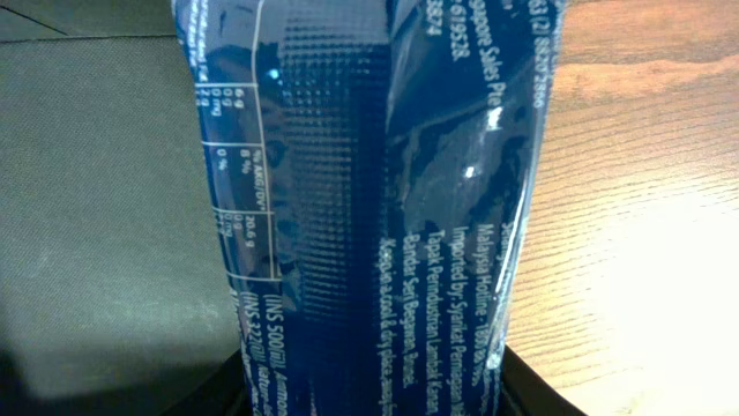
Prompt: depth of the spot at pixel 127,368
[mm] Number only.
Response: 165

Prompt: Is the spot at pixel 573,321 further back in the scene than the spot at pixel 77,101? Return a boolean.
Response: True

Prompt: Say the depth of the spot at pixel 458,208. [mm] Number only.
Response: 54

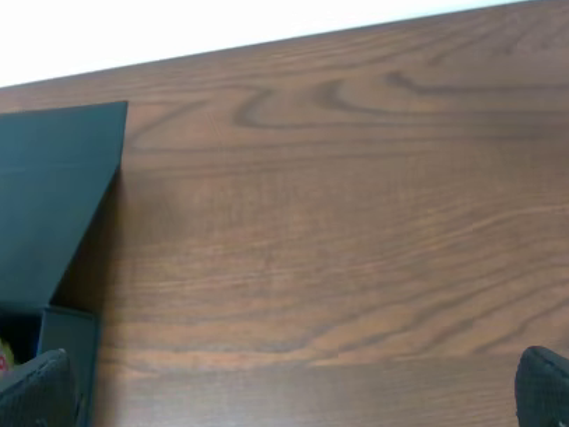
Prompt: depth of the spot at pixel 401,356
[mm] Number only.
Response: 389

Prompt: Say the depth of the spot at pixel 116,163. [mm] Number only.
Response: 501

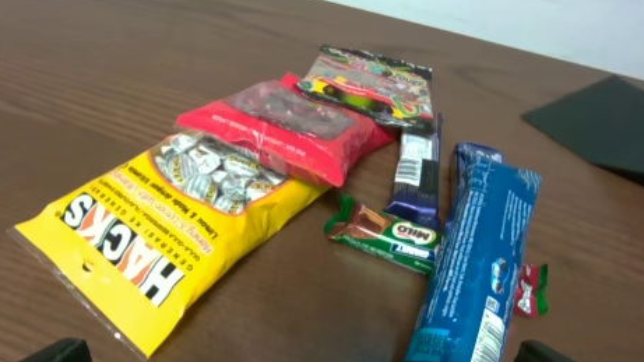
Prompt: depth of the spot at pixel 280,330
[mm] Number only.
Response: 244

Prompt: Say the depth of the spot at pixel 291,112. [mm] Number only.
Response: 309

